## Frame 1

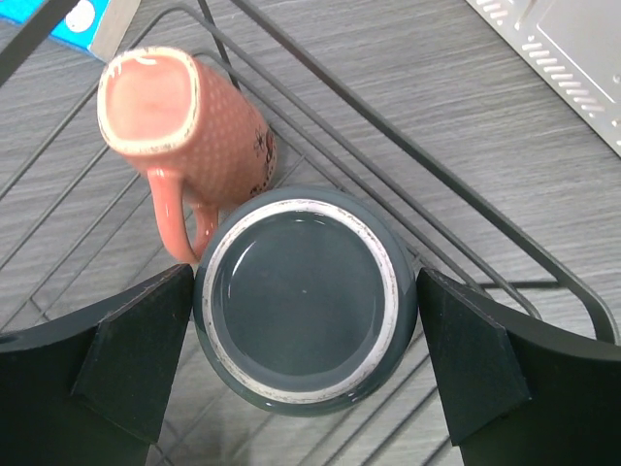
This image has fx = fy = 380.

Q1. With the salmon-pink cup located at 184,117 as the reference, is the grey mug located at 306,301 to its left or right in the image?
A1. right

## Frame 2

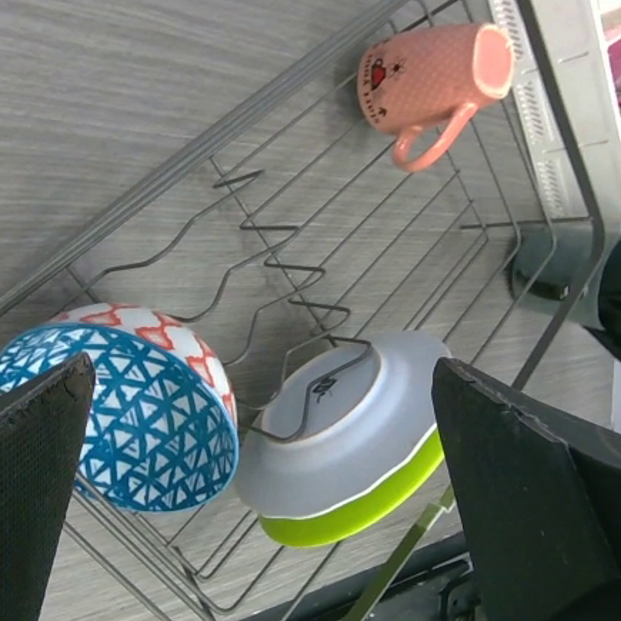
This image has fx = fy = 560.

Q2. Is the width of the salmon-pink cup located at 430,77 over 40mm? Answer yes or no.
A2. yes

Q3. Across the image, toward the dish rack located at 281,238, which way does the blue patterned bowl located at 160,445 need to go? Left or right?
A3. right

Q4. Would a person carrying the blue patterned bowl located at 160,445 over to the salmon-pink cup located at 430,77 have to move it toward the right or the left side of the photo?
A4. right

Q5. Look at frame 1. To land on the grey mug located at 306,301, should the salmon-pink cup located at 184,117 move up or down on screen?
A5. down

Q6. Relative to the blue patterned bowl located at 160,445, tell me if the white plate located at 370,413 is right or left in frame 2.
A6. right

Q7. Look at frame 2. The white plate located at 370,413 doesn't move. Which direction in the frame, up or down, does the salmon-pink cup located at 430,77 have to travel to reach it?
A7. down

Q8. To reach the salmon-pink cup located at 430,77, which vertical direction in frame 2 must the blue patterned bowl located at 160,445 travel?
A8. up

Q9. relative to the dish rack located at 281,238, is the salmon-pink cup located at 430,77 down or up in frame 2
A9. up

